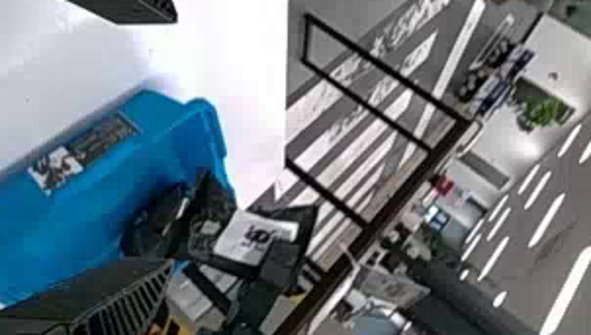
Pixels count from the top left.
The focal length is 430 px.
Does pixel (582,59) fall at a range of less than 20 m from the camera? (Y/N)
Y.
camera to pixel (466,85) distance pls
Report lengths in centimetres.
Roughly 777.0 cm.
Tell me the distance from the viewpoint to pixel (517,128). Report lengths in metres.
Roughly 8.491 m.
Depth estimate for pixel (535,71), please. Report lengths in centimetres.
Roughly 807.3 cm.
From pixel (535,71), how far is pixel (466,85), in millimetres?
Roughly 1646 mm.
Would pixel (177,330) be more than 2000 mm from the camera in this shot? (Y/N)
Y.
